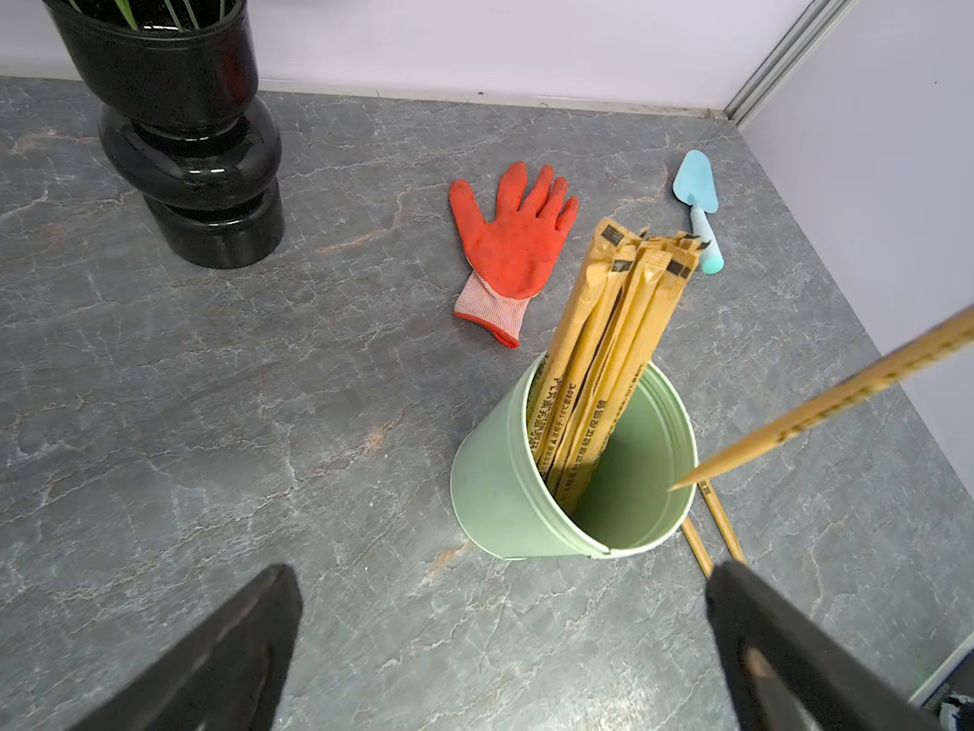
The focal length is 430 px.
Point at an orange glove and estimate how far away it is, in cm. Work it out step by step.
Position in the image: (513, 248)
Opposite edges: (457, 223), (553, 267)
Size in pixels = √((553 - 457)² + (267 - 223)²) = 106 px
Actual size ≈ 10.8 cm
Distance = focal length · actual size / size in pixels = 430 · 10.8 / 106 = 43.8 cm
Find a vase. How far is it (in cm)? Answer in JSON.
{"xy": [189, 135], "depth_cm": 25.5}
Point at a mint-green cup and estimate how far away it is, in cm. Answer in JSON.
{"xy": [513, 519], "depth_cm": 23.3}
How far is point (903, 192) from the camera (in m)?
0.565
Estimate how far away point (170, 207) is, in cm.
29.7
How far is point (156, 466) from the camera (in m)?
0.282
